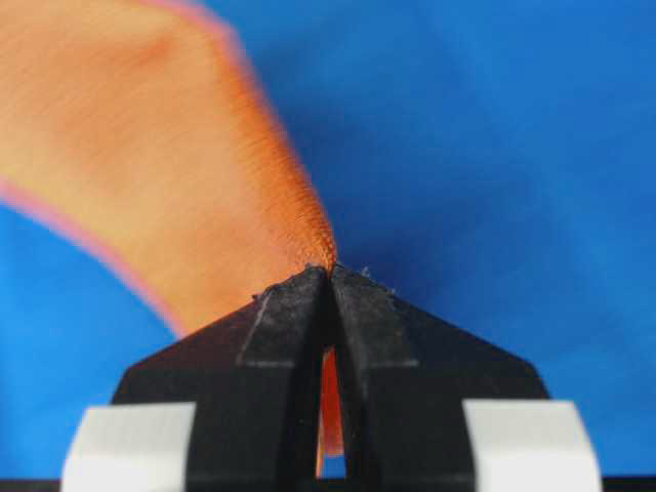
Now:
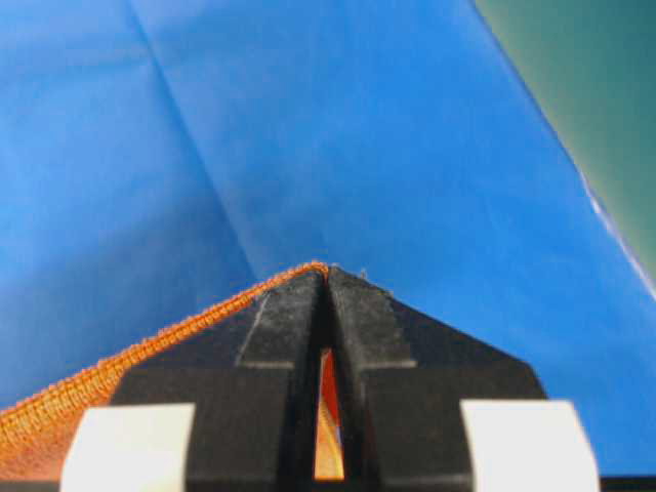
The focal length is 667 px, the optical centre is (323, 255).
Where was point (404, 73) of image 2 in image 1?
out of view
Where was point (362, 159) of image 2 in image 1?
out of view
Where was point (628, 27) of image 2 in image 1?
out of view
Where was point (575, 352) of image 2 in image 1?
out of view
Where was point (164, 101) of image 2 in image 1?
out of view
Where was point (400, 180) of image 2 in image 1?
out of view
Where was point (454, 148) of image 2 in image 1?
out of view
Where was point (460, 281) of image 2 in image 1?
out of view
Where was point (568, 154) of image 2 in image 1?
out of view
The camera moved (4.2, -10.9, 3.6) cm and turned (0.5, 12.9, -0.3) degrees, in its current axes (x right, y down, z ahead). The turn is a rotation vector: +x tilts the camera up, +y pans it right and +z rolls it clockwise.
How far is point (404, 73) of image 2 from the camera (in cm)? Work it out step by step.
Same point in image 1: out of view, so can't triangulate
Depth by eye ≈ 36.4 cm
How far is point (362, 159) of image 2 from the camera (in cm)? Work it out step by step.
Same point in image 1: out of view, so can't triangulate
Depth by eye ≈ 34.4 cm
